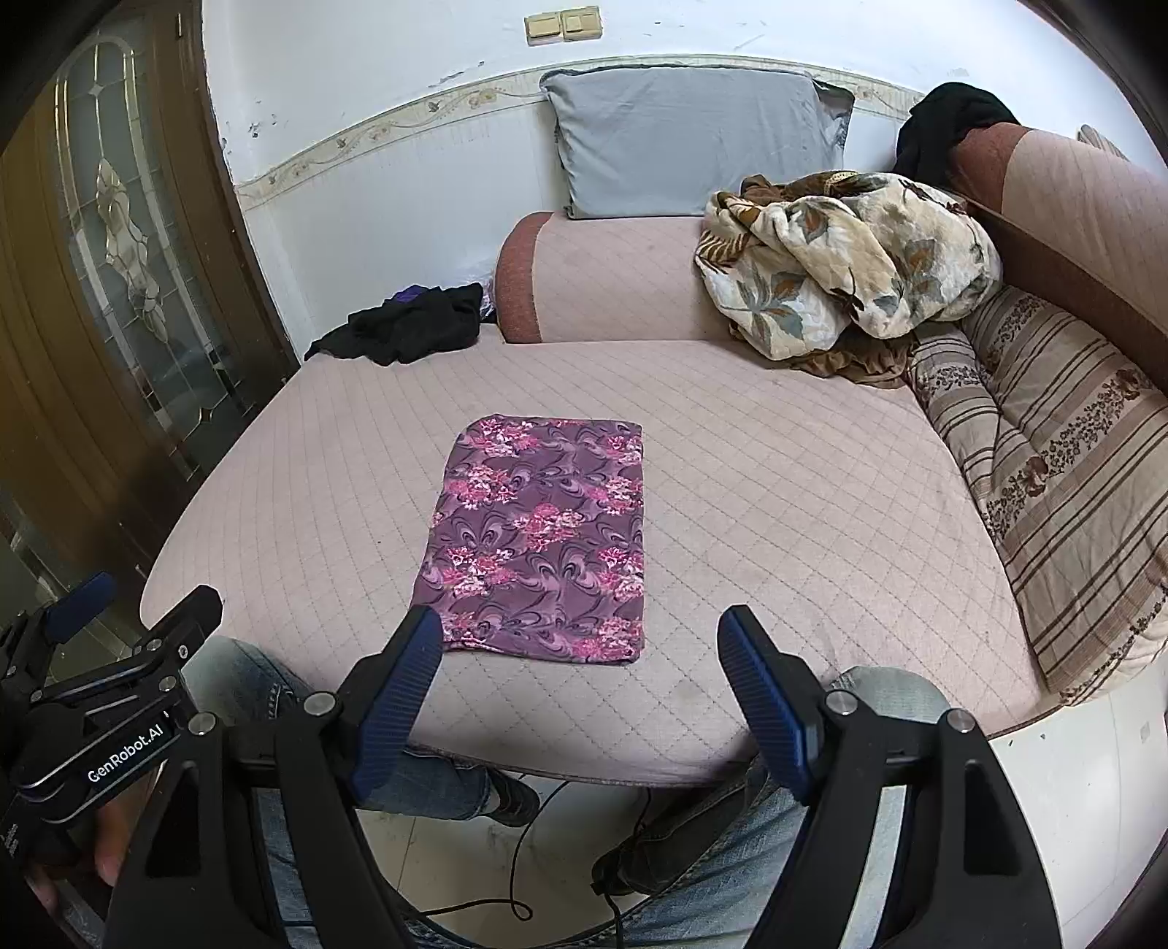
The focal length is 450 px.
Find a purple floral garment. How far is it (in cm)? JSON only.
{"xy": [533, 565], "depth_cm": 42.3}
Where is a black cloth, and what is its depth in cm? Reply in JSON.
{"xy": [439, 321], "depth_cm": 83.8}
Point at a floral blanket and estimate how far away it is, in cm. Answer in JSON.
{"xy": [817, 255], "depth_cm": 55.2}
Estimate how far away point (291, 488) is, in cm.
61.8
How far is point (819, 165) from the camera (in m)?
0.676
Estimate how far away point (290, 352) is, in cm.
128.8
